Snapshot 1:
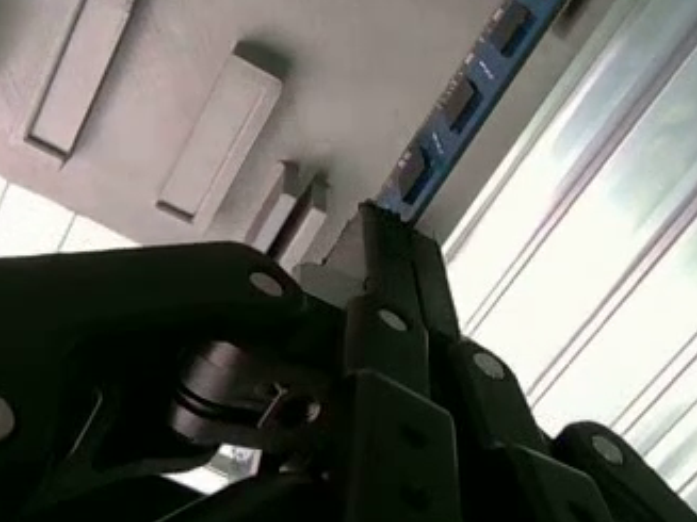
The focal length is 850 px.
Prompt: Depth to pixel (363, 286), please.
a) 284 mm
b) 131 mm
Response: b

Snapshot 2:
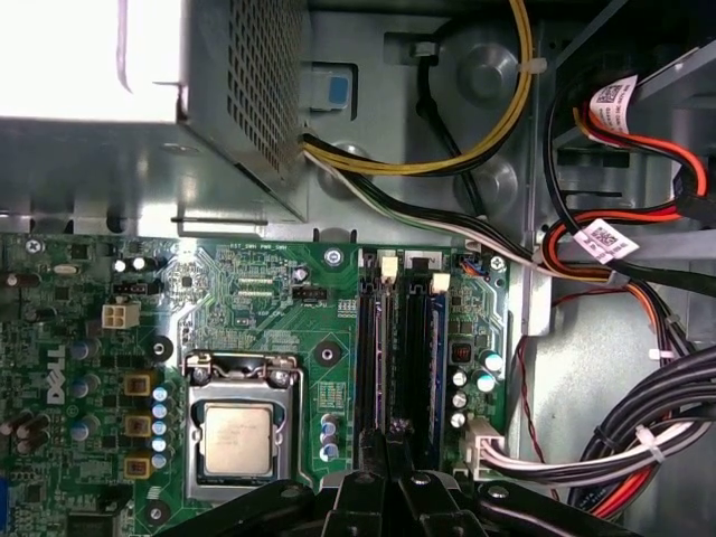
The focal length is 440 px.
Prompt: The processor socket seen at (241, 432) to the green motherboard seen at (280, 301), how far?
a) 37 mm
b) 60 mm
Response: b

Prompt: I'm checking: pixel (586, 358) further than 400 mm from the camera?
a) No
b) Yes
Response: a

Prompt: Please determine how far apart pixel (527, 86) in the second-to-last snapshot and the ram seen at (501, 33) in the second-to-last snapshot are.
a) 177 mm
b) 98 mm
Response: b

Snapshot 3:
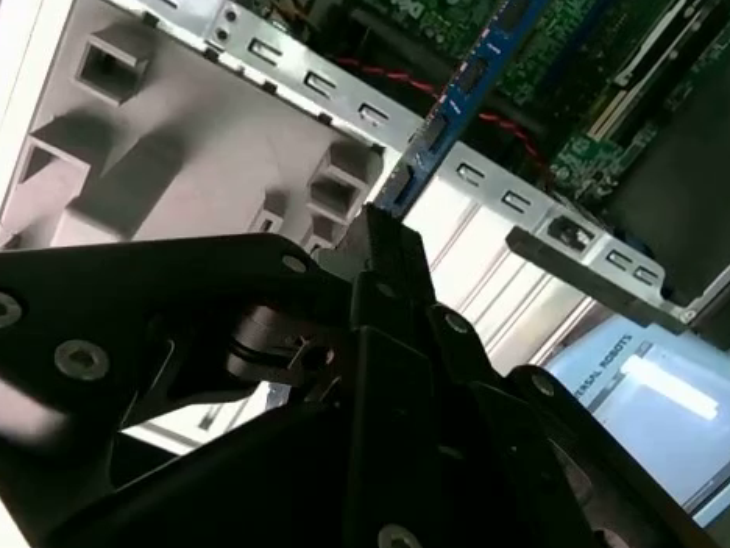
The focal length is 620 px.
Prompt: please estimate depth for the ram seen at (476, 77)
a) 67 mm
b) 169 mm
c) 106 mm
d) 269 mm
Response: b

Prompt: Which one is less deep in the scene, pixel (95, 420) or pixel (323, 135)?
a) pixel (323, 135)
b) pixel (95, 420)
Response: b

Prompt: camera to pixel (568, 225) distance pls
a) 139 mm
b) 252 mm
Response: b

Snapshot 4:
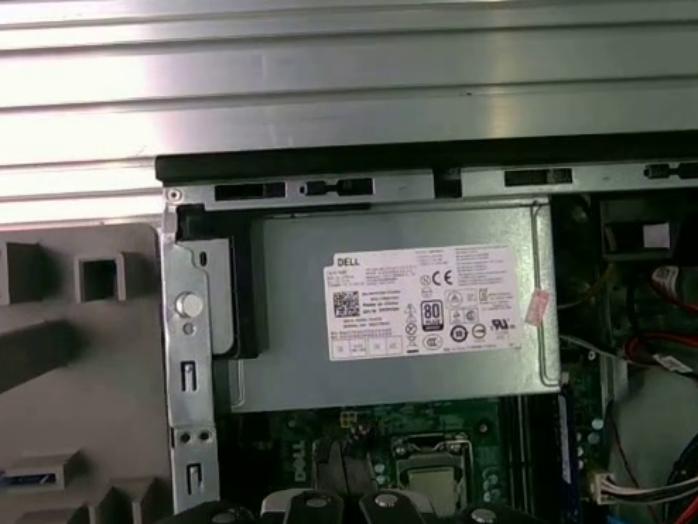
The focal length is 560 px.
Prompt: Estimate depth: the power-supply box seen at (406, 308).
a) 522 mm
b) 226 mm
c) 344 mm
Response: b

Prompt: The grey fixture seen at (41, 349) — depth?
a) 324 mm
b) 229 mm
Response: a

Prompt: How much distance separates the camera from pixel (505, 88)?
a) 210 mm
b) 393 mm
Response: b

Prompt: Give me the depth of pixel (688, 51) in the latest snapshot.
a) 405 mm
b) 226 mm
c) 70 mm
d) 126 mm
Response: a

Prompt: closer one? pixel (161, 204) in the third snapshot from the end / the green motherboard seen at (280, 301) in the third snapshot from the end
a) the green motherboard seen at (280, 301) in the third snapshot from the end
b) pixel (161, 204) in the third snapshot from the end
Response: b

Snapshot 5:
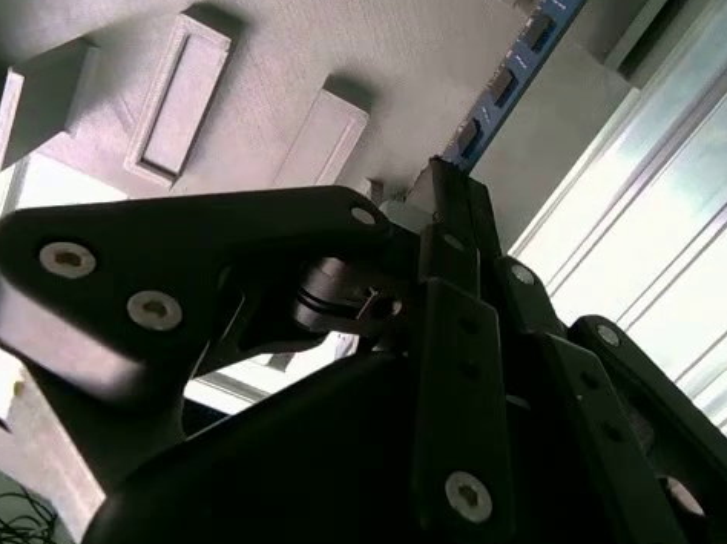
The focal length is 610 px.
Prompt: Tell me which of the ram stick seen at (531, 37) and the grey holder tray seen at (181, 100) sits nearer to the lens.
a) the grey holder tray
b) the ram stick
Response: b

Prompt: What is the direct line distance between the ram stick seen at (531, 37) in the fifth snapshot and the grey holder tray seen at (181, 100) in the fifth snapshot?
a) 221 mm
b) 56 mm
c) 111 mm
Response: c

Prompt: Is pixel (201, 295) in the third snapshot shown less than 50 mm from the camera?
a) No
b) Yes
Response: a

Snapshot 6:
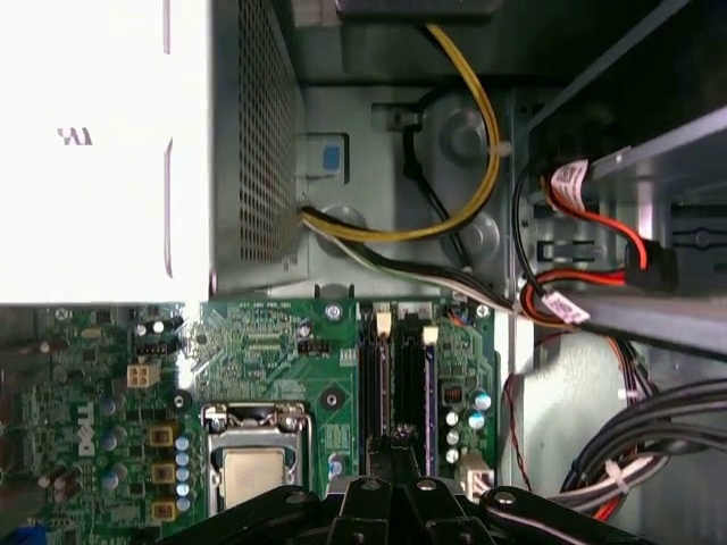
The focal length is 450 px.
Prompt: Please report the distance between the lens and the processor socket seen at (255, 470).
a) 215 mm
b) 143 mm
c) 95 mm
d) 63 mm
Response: a

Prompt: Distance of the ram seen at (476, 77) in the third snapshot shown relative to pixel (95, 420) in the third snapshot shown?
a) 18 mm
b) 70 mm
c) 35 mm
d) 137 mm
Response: d

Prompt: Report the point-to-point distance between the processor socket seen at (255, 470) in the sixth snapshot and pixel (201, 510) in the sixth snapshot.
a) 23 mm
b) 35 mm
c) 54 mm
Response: b

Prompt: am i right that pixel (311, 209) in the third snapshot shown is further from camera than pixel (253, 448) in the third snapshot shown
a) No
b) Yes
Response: b

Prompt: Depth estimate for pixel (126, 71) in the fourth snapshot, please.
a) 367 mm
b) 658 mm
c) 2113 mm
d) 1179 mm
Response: a

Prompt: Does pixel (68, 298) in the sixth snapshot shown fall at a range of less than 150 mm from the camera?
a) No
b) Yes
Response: b

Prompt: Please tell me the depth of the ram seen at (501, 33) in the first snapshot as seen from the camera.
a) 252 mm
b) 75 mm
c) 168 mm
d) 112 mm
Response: c

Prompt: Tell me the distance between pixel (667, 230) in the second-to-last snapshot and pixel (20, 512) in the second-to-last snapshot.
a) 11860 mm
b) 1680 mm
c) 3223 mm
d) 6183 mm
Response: b

